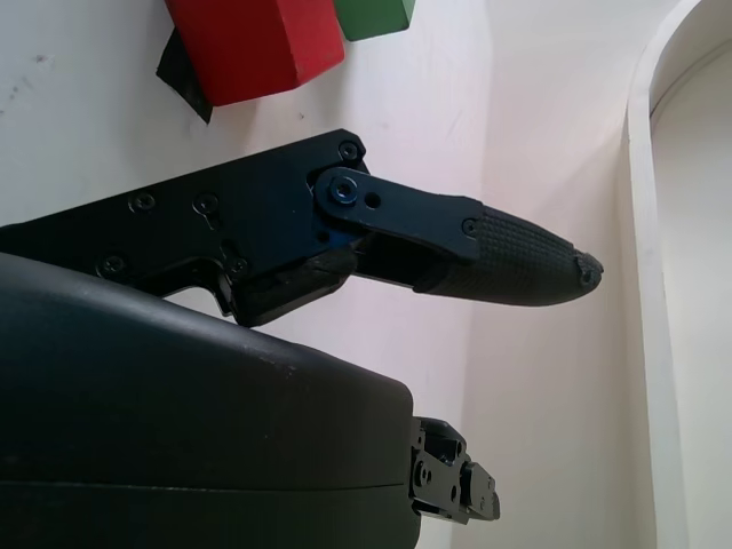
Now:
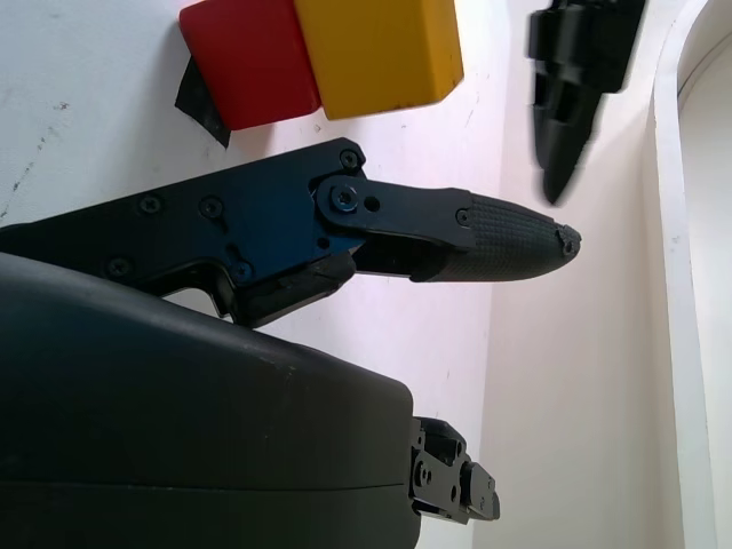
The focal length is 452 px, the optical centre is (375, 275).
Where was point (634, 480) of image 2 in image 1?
[609, 491]
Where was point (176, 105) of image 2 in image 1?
[157, 74]
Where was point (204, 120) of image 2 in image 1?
[185, 93]
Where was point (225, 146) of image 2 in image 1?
[207, 122]
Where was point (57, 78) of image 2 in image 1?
[34, 29]
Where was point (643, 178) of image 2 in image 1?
[618, 195]
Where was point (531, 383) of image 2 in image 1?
[508, 393]
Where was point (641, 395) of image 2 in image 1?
[615, 405]
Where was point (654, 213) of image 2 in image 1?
[628, 227]
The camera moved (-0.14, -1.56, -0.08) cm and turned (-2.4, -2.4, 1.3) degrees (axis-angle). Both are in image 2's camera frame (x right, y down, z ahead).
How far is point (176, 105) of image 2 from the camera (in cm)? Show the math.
Same point in image 1: (157, 74)
Lens distortion: small
With the camera's turn undone = (157, 74) rotated by (2.4, 2.4, -1.3) degrees = (171, 60)
Shift in y = 60 - 105 = -45 px
Pixels from centre = 60 - 275 = -215 px
Depth = (focal length * move down - pixels from centre * move ahead) / shift = (452 * (-1.56) - (-215) * (-0.08)) / (-45) = (-705.12 - 17.2) / (-45) = -722.32 / (-45) = 16.1 cm
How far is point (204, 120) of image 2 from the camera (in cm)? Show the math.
Same point in image 1: (185, 93)
Lens distortion: small
With the camera's turn undone = (185, 93) rotated by (2.4, 2.4, -1.3) degrees = (200, 78)
Shift in y = 78 - 120 = -42 px
Pixels from centre = 78 - 275 = -197 px
Depth = (focal length * move down - pixels from centre * move ahead) / shift = (452 * (-1.56) - (-197) * (-0.08)) / (-42) = (-705.12 - 15.76) / (-42) = -720.88 / (-42) = 17.2 cm
